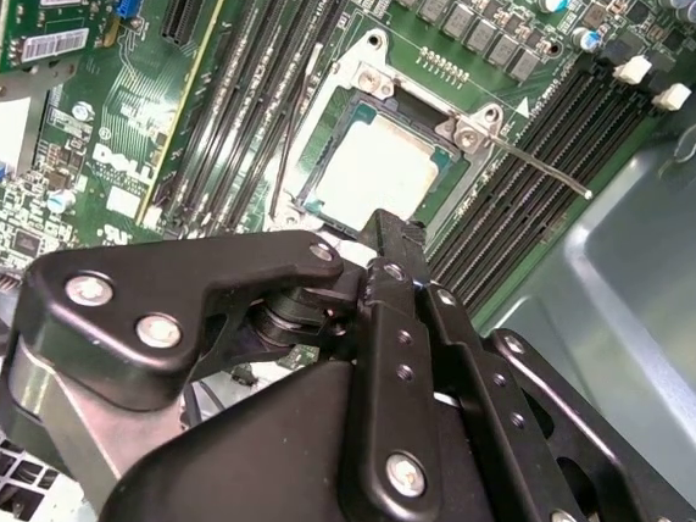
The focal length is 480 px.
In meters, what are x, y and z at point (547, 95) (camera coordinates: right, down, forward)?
(0.081, -0.067, 0.193)

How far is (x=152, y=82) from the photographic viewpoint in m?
0.196

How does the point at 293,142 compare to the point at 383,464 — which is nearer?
the point at 383,464

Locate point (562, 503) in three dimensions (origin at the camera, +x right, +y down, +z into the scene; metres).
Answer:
(0.032, 0.036, 0.070)

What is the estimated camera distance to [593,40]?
0.175 metres

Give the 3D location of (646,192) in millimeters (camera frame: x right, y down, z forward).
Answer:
(124, -29, 197)

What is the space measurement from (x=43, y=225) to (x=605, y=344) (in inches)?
9.89

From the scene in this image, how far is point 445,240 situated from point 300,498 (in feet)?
0.585

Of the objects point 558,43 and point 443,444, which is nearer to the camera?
point 443,444

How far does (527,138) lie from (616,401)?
0.354ft

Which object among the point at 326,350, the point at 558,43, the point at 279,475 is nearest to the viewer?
the point at 279,475

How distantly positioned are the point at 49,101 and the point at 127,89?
0.113 feet

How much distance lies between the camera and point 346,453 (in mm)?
67

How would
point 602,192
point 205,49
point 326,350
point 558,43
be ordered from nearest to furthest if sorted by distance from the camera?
point 326,350 → point 205,49 → point 558,43 → point 602,192

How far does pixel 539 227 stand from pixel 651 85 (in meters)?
0.070

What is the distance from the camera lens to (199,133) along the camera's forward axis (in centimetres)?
20.2

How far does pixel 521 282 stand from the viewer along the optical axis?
0.773 feet

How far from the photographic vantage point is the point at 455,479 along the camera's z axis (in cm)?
7.5

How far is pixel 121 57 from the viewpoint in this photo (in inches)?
7.53

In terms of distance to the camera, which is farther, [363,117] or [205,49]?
[363,117]

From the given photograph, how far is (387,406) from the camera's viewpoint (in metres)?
0.073

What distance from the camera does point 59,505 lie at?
0.238m

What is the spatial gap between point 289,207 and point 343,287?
0.107 meters
